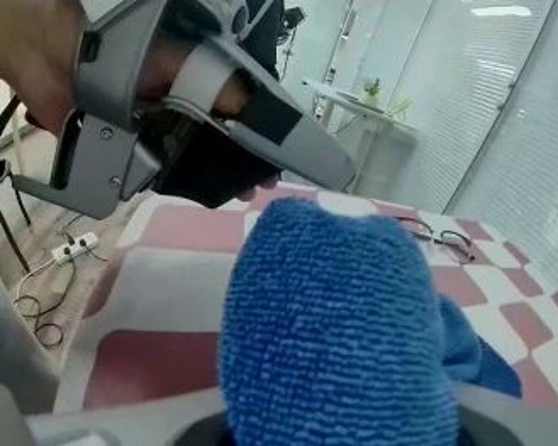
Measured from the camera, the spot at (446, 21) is 117 centimetres away.
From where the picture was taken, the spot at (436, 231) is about 33 centimetres away.
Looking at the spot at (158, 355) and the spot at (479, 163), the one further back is the spot at (479, 163).
